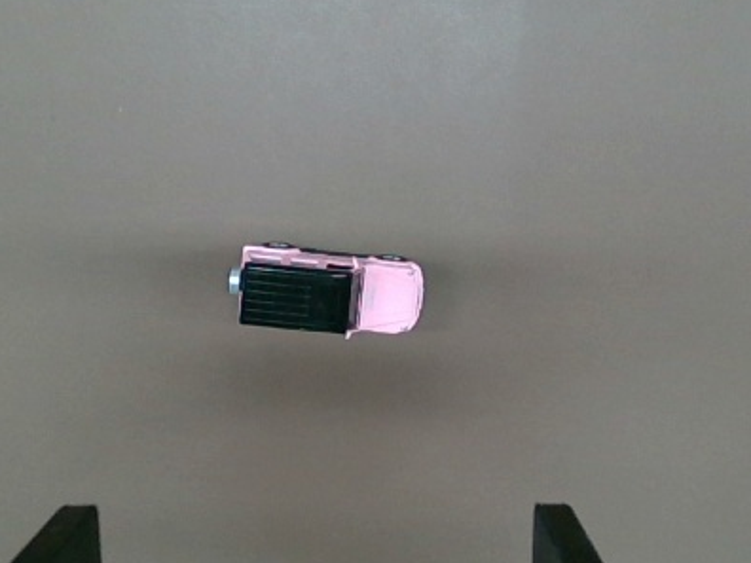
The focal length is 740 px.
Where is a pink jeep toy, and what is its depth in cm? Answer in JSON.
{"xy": [306, 289], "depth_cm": 48.1}
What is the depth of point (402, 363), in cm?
54.1
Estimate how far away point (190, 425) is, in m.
0.547
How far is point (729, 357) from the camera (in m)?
0.542
